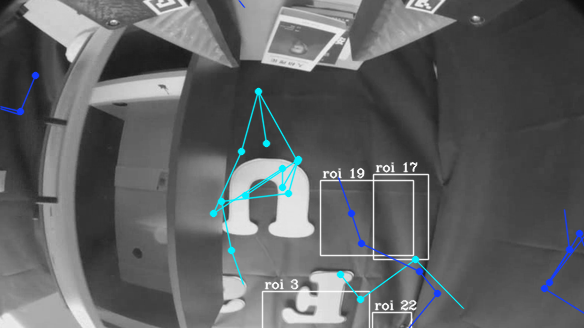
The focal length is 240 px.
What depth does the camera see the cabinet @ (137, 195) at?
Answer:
approx. 620 millimetres
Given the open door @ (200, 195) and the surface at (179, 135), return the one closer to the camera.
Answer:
the surface at (179, 135)
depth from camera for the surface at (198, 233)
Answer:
approx. 451 millimetres
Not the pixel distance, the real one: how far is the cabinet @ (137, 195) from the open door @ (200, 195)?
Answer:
approx. 325 millimetres
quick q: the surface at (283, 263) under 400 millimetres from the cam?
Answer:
no
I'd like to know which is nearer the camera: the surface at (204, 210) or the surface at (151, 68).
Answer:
the surface at (204, 210)
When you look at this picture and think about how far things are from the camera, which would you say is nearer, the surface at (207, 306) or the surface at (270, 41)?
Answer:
the surface at (207, 306)
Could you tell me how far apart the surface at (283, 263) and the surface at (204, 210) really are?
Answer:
approx. 512 millimetres
